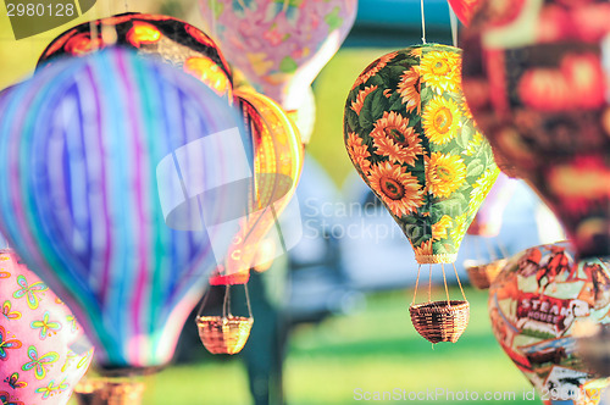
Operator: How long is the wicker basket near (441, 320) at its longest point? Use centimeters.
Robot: Roughly 5 centimeters at its longest.
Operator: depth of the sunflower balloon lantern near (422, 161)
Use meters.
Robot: It's about 1.12 meters away.
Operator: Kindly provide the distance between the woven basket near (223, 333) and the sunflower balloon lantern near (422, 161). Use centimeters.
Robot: Straight line: 31 centimeters.
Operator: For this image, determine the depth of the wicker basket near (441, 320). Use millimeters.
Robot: It's roughly 1158 millimeters from the lens.
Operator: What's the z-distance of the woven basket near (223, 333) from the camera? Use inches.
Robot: 51 inches from the camera.
